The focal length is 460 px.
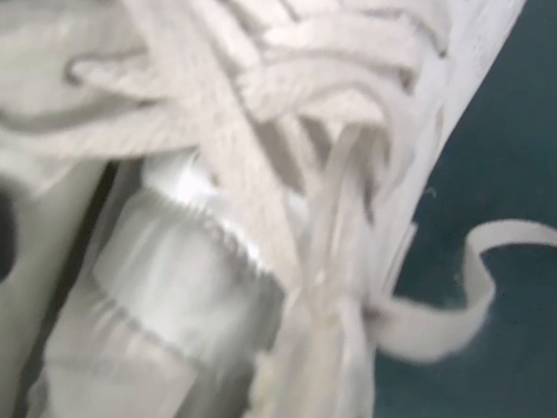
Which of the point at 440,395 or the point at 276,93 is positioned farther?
the point at 440,395

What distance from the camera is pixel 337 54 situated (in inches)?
2.99

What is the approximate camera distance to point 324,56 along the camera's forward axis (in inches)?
2.96

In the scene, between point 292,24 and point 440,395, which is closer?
point 292,24

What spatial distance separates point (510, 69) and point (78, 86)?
0.512 feet

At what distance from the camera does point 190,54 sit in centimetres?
6.6

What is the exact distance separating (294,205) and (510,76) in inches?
5.36

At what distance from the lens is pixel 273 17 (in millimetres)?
76

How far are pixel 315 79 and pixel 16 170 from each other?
4.7 cm

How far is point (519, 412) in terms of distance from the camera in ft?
0.528

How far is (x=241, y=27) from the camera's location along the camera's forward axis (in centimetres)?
7.6

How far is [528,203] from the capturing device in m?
0.167

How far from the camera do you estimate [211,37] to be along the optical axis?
6.9cm

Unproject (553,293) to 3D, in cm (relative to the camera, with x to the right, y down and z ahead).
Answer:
(9.4, 2.8, 16.5)

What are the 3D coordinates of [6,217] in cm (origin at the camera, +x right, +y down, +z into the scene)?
(-4.0, 0.1, 6.4)

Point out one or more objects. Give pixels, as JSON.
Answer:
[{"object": "tongue", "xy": [176, 325]}]

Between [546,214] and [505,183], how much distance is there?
0.056 ft
